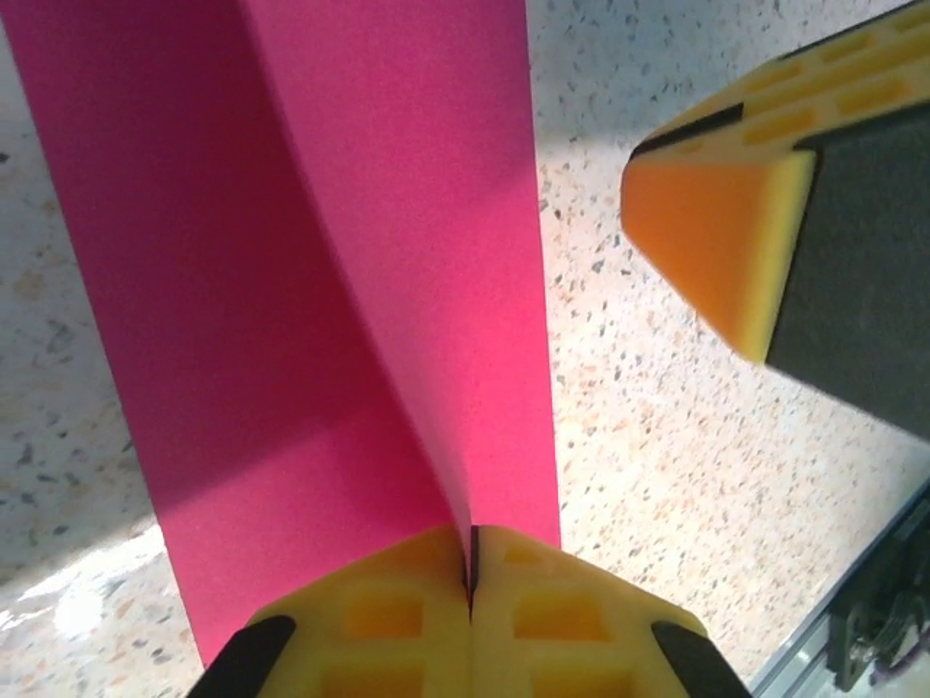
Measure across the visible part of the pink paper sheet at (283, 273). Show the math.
Actual size ≈ 9.6 cm
Opposite edges: (100, 331), (536, 195)
Size in pixels = √((536 - 100)² + (331 - 195)²) = 457 px
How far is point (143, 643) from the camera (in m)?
0.106
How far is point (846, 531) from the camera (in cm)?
31.0
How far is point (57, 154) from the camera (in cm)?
8.5
